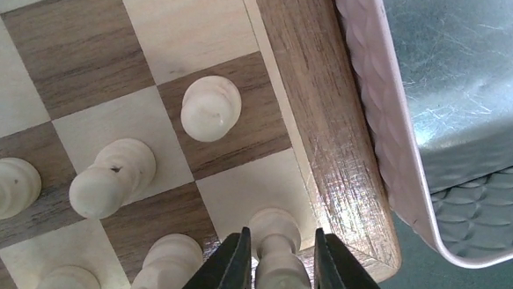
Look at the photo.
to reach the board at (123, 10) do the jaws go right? no
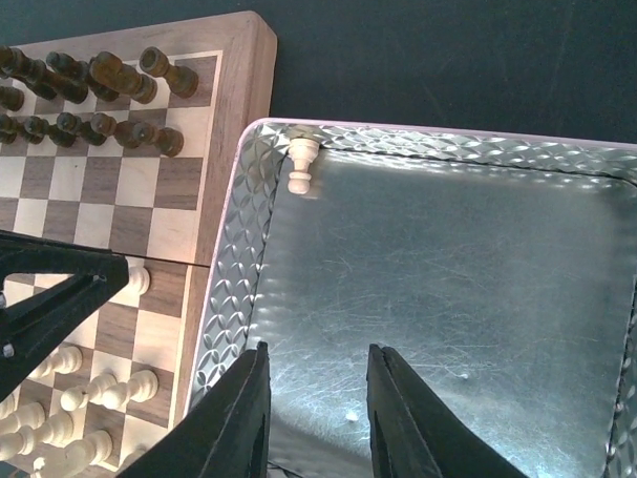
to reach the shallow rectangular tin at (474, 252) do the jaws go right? yes
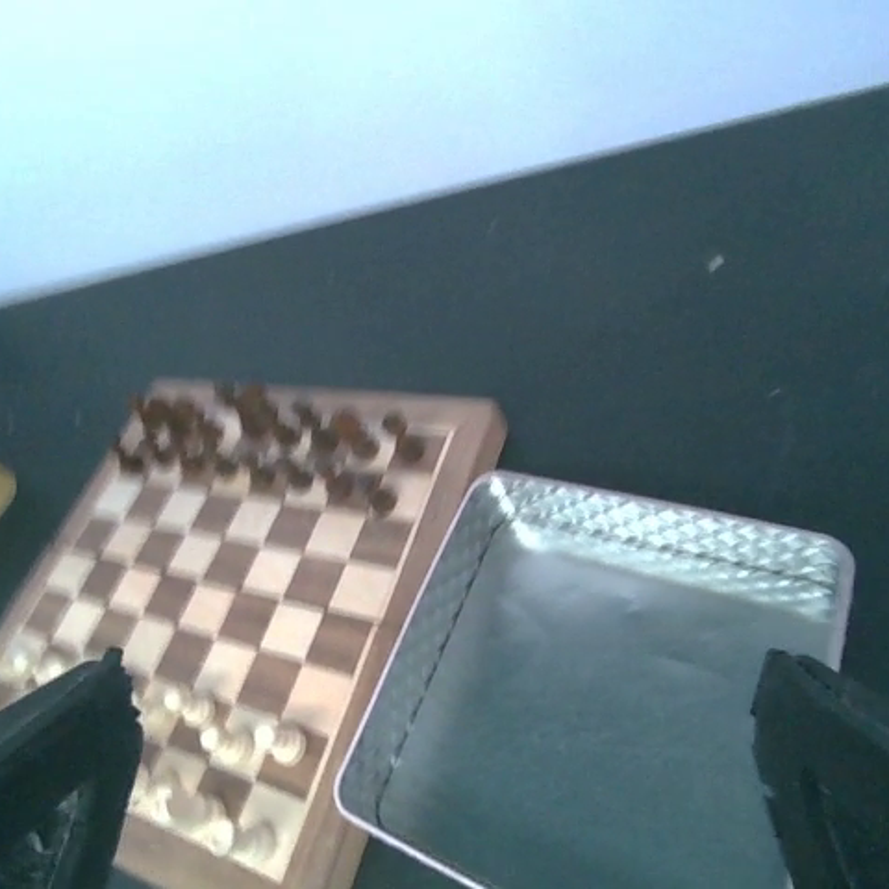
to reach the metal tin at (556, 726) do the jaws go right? yes
